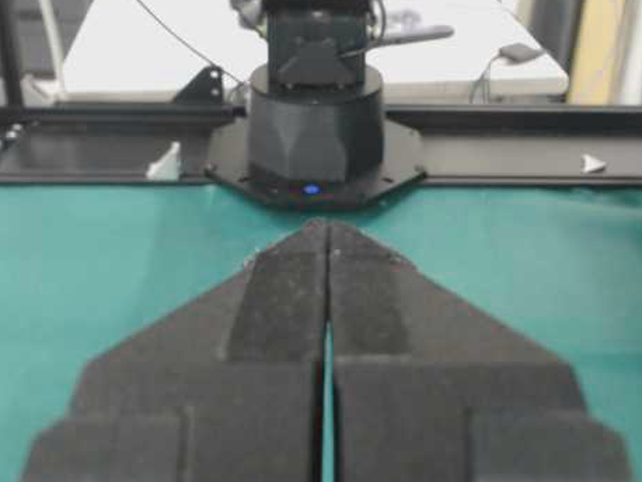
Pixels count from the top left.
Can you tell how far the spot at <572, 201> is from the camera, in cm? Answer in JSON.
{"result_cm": 80.8}
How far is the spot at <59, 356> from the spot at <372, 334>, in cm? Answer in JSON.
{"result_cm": 53.6}
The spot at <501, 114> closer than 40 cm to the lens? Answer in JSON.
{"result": false}
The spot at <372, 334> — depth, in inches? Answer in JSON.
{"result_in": 4.1}
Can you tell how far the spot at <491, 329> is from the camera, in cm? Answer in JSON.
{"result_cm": 10.3}
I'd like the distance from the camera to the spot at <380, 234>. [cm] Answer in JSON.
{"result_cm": 75.4}
